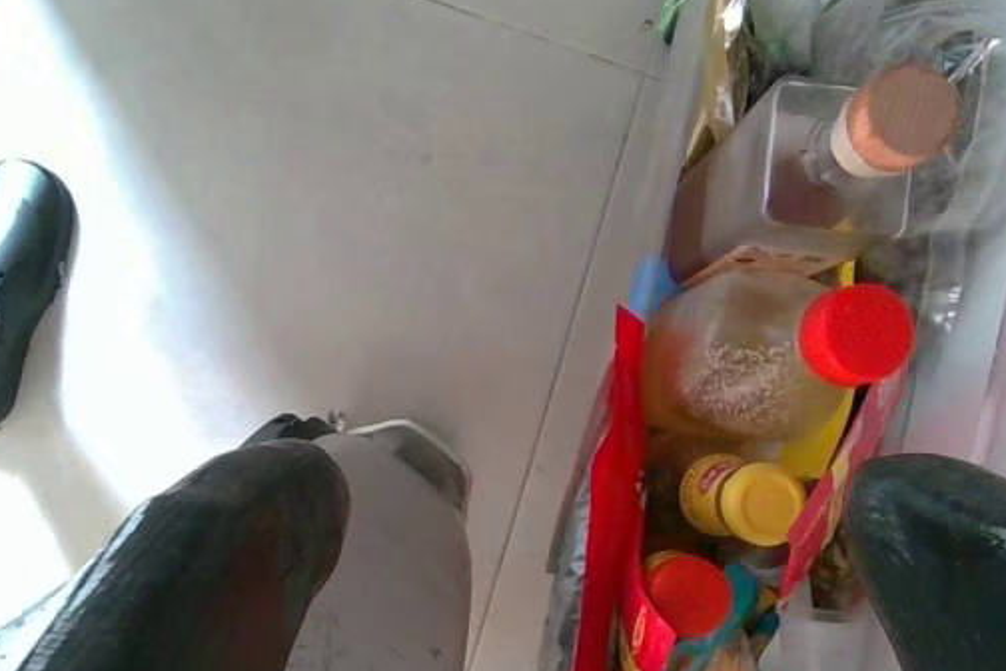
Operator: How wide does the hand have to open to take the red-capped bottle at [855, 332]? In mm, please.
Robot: 77 mm
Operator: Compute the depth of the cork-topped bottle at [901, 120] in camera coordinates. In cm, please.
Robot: 29.3 cm
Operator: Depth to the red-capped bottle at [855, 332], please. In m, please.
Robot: 0.308 m
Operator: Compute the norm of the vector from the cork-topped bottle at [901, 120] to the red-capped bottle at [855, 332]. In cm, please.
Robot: 7.8 cm
